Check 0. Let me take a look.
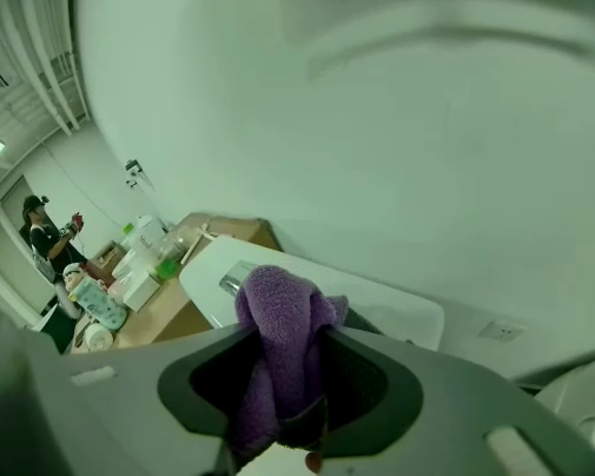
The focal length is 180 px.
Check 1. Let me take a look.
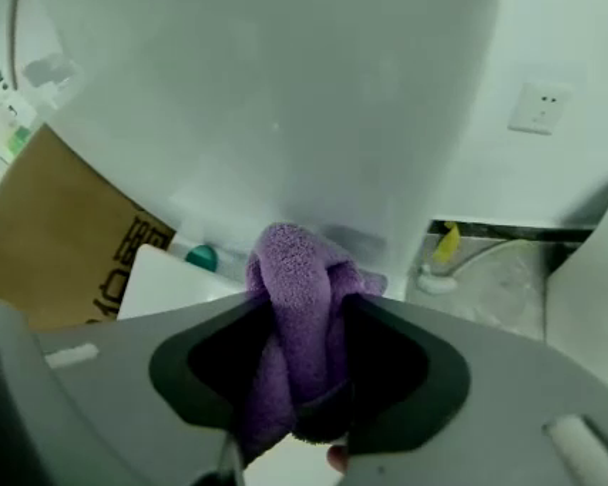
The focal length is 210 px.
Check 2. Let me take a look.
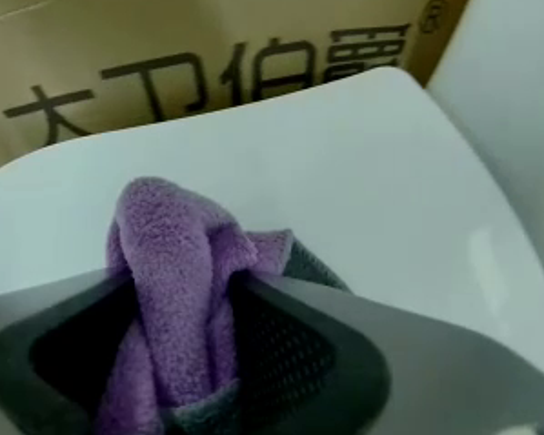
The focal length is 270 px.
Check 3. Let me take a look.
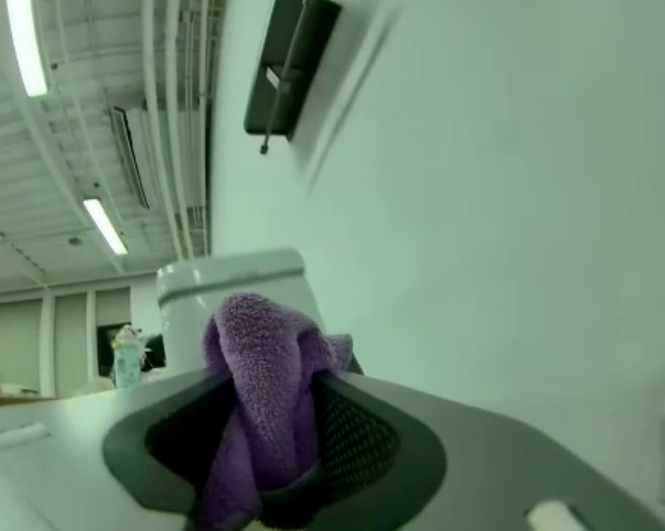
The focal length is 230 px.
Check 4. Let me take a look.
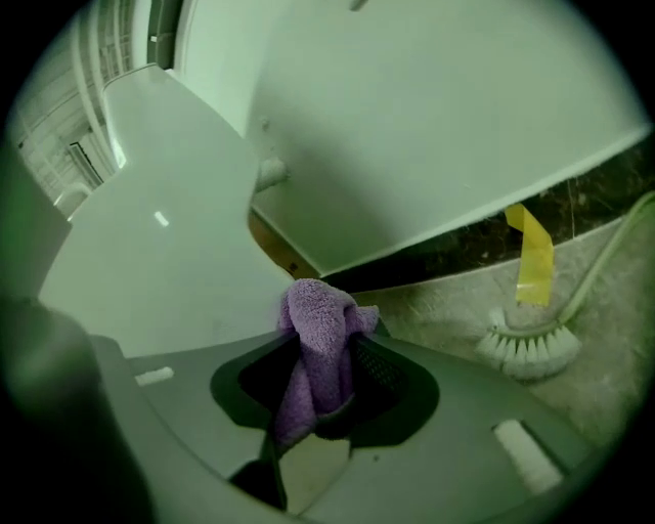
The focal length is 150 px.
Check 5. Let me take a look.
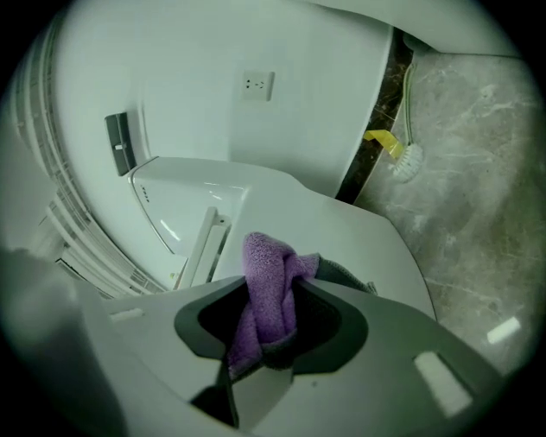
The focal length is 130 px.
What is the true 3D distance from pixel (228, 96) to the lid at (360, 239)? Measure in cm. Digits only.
52.0
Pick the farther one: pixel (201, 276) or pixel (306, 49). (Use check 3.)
pixel (306, 49)
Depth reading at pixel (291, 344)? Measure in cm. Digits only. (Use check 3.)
9.7
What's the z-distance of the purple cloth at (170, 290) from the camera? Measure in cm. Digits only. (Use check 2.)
9.6
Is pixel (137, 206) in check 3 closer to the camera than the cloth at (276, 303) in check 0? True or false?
False.
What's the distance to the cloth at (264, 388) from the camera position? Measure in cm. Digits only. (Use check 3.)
8.7
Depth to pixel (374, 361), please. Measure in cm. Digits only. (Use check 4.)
6.6
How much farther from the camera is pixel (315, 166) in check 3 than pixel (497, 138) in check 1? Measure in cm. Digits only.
15.7
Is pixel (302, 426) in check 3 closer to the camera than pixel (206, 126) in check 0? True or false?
True.
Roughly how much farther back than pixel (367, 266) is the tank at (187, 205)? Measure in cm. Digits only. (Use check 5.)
8.4
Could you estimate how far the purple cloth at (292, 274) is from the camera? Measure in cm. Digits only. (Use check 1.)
9.2
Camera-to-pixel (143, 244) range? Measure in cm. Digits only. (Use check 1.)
32.5
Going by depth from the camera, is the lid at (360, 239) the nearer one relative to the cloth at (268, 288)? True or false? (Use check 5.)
False.
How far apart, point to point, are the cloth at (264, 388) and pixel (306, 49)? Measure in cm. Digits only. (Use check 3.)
47.3
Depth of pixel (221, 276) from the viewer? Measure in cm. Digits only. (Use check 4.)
9.8
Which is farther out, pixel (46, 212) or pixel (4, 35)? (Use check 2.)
pixel (46, 212)
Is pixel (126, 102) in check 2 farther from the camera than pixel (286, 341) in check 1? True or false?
True.
